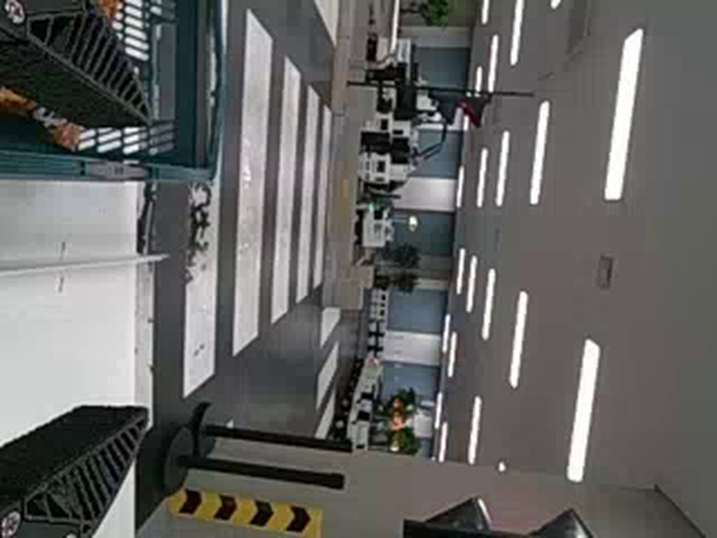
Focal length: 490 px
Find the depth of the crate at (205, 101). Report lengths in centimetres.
Looks like 44.7 centimetres.
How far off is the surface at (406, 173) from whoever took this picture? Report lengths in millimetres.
Roughly 10173 millimetres from the viewpoint.
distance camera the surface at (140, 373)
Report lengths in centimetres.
Approximately 207.1 centimetres.
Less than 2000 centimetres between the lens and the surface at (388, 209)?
yes
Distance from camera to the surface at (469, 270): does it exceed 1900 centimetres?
no
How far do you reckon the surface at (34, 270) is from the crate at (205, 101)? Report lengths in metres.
0.216 metres or so.
